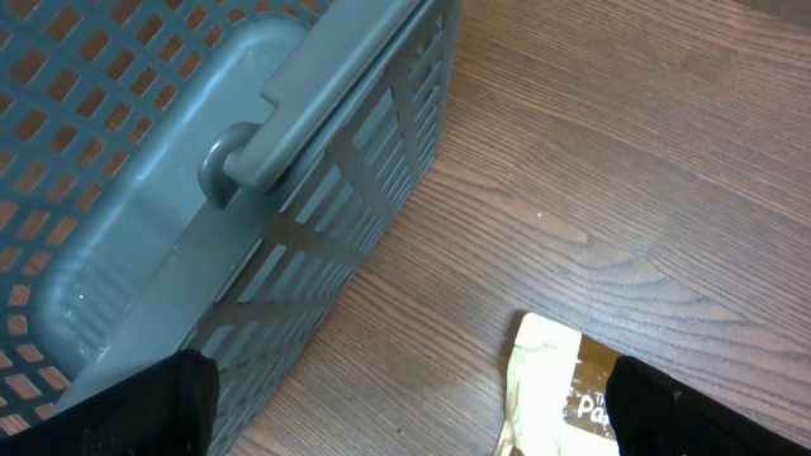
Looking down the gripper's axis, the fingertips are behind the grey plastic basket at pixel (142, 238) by 26cm.
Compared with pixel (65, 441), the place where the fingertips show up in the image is higher.
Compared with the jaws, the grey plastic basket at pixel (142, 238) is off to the left.
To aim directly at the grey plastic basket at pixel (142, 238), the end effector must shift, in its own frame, down.
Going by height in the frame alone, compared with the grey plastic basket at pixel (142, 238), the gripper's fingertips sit lower.
